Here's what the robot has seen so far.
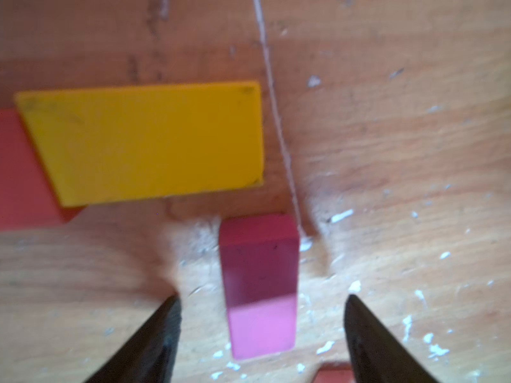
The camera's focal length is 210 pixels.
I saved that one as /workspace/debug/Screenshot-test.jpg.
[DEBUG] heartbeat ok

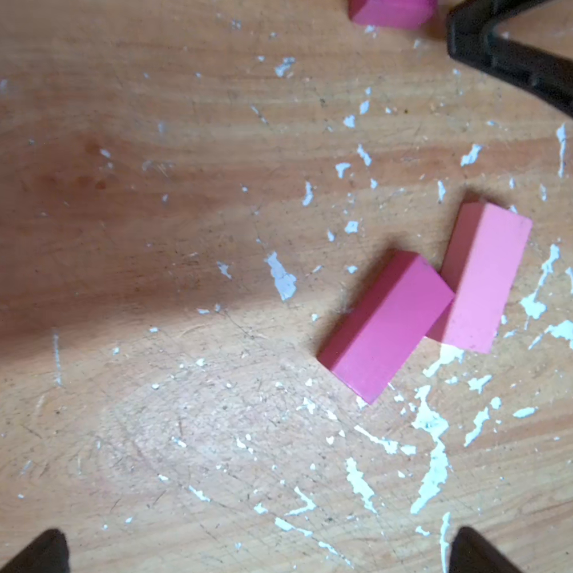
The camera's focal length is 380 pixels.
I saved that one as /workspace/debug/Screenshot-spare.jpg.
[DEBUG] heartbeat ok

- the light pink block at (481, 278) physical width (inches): 1.3
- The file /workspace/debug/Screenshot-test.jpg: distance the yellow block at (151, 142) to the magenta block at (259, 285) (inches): 2.2
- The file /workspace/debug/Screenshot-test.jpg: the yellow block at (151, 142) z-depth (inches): 2.3
